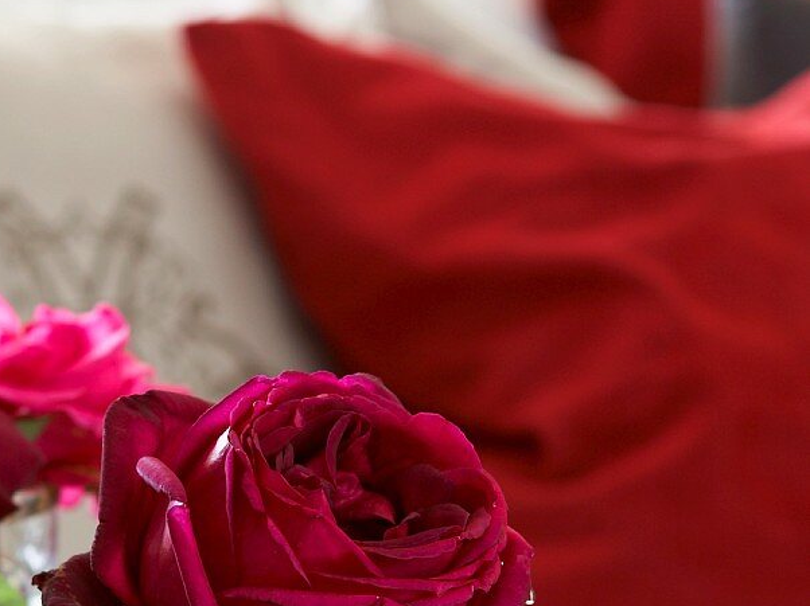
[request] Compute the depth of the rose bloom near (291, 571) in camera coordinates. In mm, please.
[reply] Roughly 545 mm.
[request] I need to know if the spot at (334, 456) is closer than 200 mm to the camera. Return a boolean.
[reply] False
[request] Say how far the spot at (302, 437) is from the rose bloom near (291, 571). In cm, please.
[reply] Roughly 3.5 cm.
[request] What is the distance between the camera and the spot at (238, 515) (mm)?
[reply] Roughly 550 mm.
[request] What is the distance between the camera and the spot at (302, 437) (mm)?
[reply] Roughly 564 mm.
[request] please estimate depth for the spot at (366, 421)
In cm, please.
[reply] Roughly 56.9 cm.
